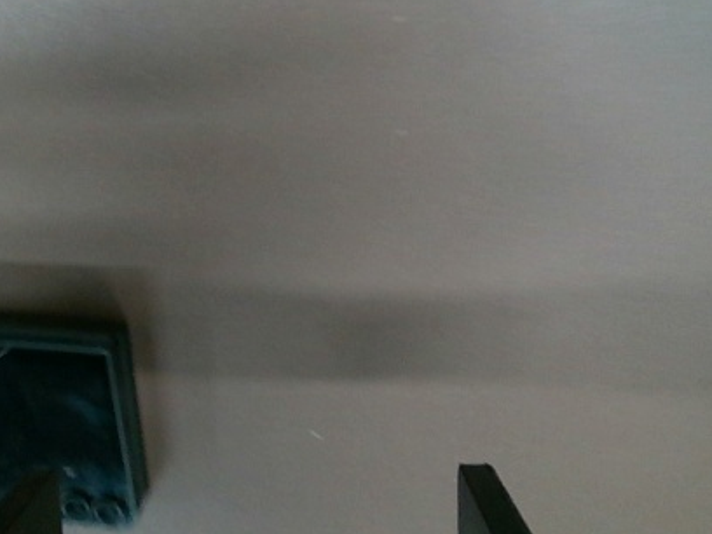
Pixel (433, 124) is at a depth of 19 centimeters.
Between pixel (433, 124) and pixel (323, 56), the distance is 4 centimeters.
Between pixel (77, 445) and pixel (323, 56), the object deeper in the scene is pixel (77, 445).
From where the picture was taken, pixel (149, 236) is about 22 centimeters away.
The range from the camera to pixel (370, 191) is 20 centimeters.
